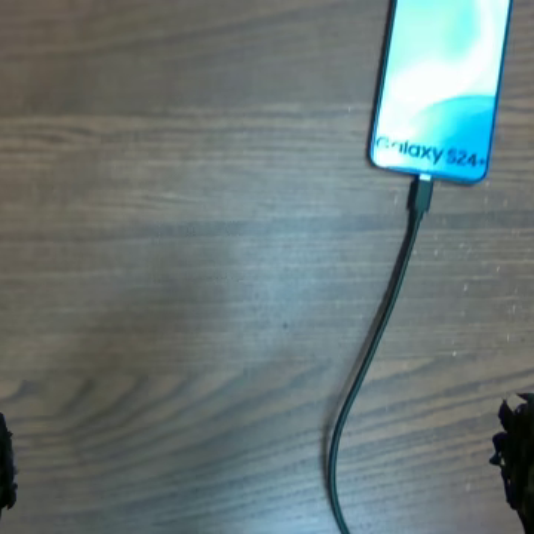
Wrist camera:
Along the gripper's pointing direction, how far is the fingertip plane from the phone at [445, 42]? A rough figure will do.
0.26m
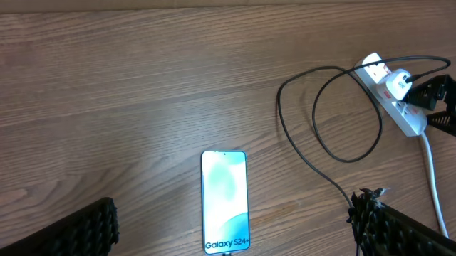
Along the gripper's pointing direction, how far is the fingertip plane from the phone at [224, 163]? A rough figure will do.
0.24m
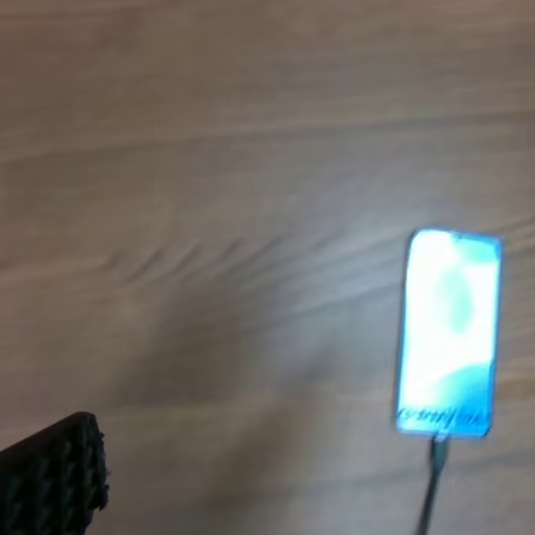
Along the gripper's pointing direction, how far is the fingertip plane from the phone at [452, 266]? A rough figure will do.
0.28m
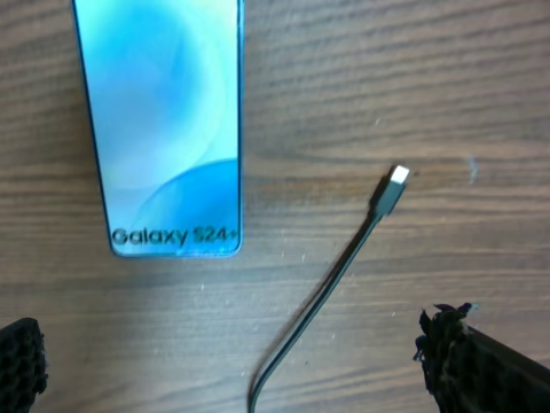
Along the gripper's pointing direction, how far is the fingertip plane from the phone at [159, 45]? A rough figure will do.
0.11m
